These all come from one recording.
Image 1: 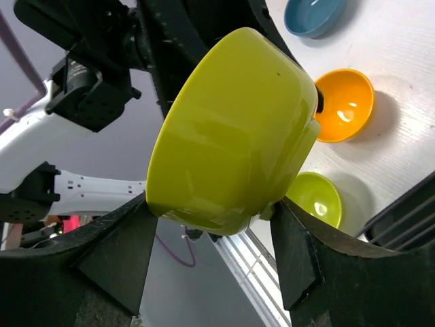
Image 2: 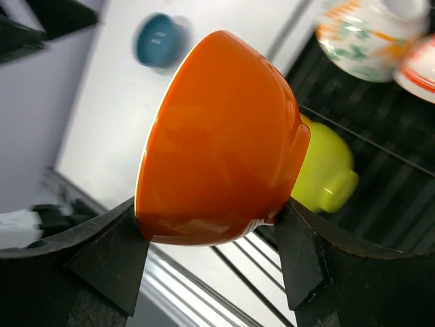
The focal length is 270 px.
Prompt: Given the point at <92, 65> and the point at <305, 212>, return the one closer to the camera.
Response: the point at <305, 212>

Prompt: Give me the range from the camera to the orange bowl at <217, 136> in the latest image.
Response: around 0.100 m

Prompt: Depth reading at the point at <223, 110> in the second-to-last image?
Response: around 0.102 m

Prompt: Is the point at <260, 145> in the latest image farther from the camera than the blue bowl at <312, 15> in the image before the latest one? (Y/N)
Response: N

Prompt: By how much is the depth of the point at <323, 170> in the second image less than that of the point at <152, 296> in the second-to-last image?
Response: 0.521 m

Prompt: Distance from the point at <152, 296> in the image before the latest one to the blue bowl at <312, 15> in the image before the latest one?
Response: around 0.829 m

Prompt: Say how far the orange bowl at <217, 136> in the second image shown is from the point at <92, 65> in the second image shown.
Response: around 0.808 m

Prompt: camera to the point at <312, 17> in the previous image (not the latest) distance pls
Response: around 0.503 m

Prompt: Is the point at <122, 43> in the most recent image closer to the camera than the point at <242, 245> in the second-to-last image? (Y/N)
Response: N

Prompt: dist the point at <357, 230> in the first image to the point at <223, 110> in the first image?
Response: around 0.378 m

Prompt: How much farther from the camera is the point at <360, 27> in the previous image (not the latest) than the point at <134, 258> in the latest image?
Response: 0.326 m

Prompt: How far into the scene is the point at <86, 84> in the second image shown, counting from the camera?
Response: around 0.769 m

